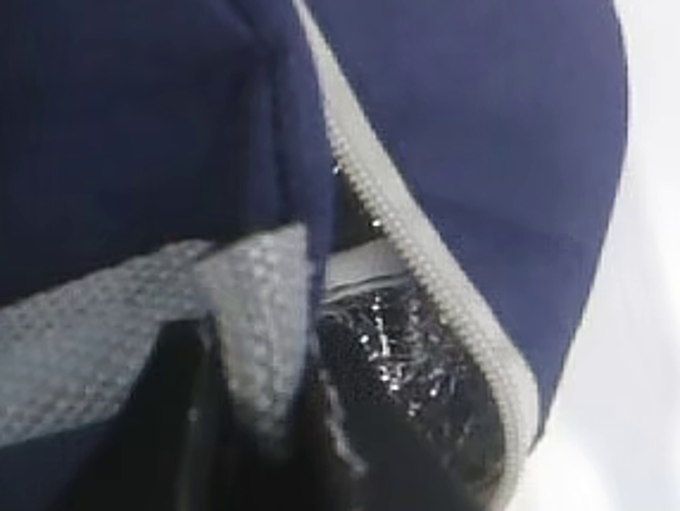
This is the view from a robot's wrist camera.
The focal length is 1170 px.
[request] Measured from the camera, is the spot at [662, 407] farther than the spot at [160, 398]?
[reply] Yes.
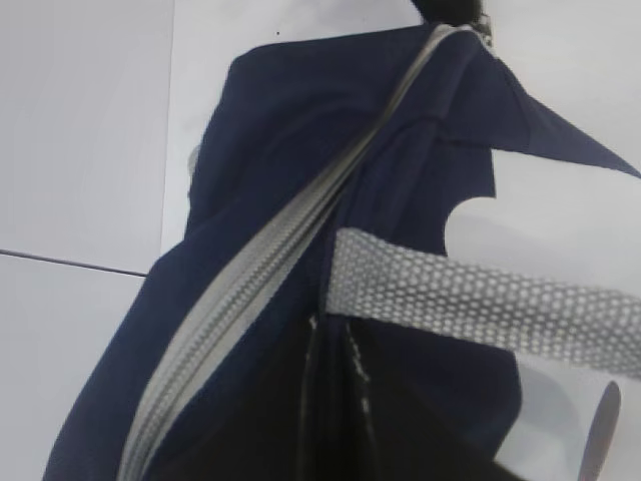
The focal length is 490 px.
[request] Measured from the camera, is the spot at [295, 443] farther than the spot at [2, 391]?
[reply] No.
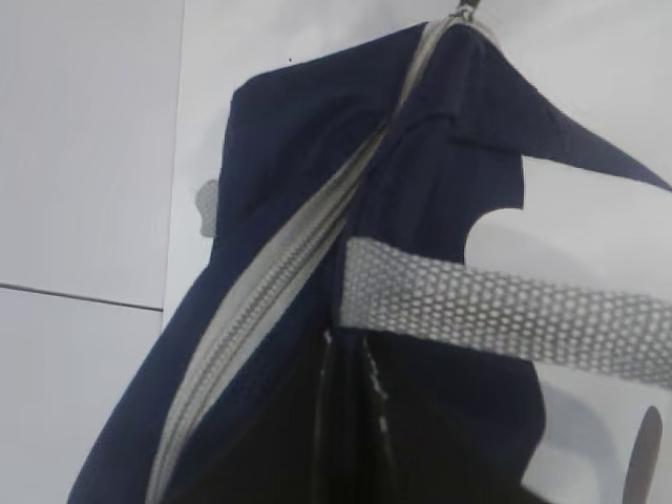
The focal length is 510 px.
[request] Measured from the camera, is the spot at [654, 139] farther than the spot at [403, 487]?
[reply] Yes.
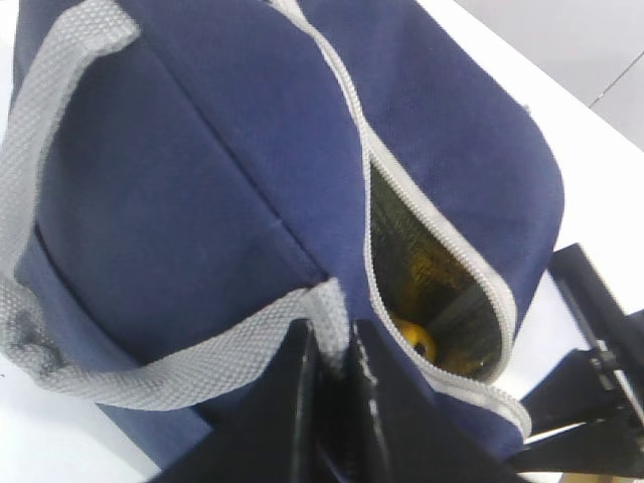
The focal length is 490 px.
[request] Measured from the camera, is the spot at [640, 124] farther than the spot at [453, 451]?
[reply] Yes.
